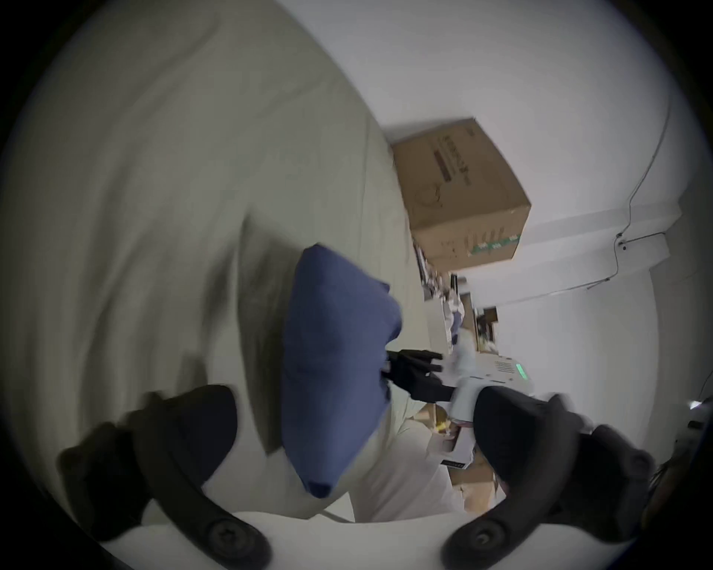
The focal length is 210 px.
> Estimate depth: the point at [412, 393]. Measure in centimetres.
22.4
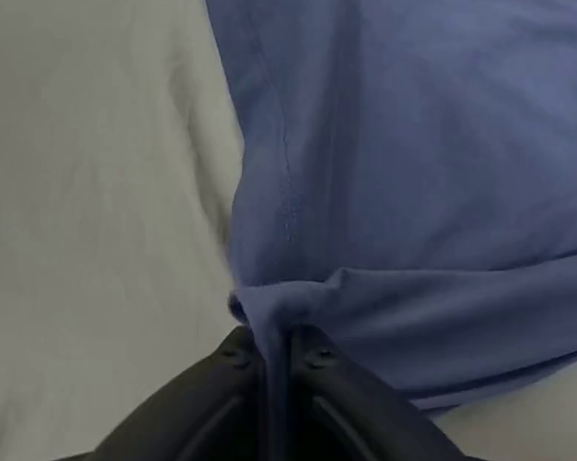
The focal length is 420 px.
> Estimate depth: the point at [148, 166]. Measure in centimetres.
15.0
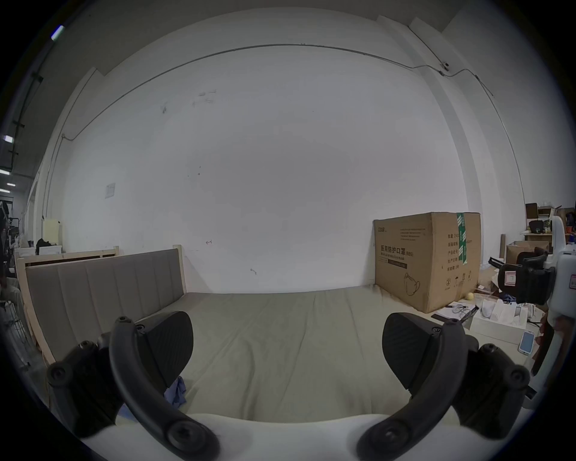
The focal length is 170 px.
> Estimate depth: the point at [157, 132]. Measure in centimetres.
117.9
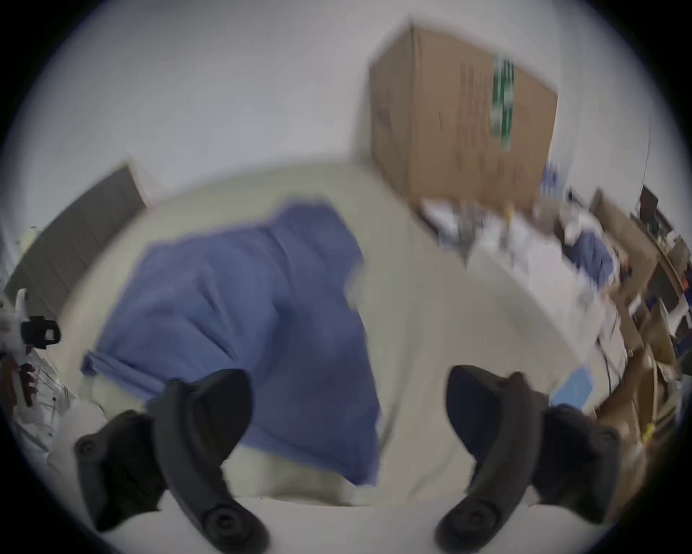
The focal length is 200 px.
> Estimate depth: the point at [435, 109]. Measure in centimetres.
35.5
